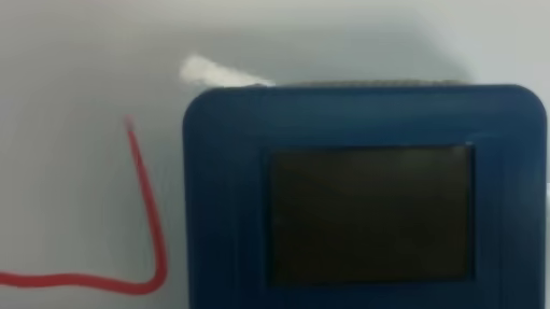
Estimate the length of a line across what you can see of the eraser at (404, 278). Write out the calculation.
Physical span ≈ 5.2 cm
Edges: (189, 278), (544, 278)
Span in pixels = 544 − 189 = 355 px
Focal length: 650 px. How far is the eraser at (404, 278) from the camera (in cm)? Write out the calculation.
Depth = focal length × physical span / span in pixels = 650 × 5.2 / 355 = 9.5 cm
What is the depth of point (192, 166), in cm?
9.2
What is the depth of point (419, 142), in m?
0.093
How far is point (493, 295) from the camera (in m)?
0.097
